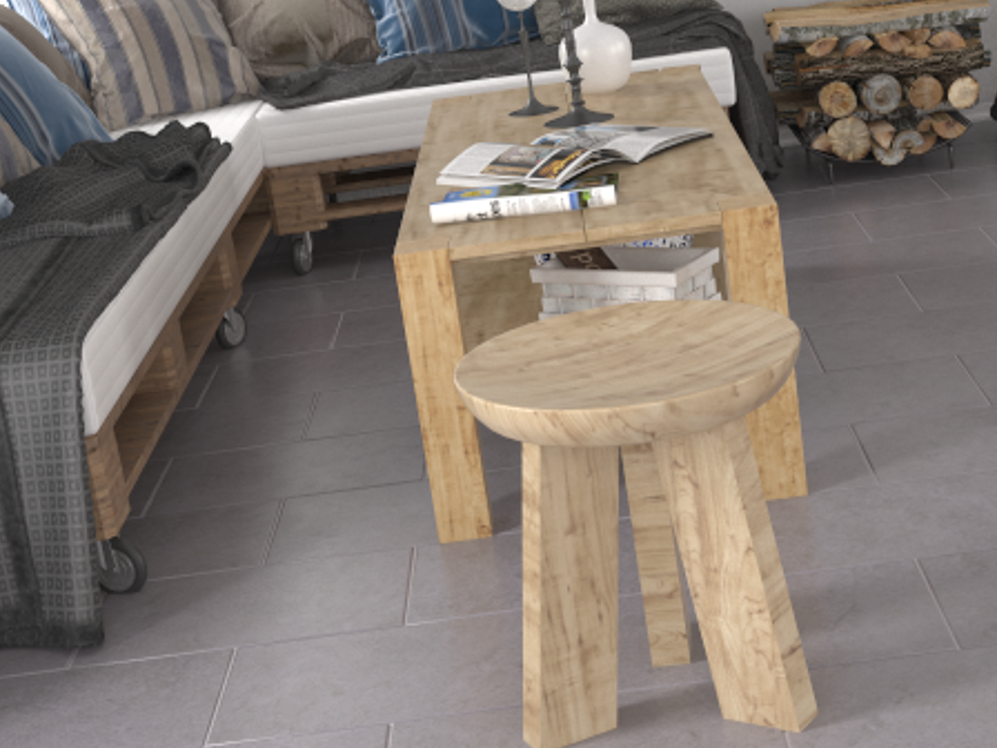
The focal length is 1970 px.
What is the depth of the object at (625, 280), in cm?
333.2
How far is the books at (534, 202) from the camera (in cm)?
329.0
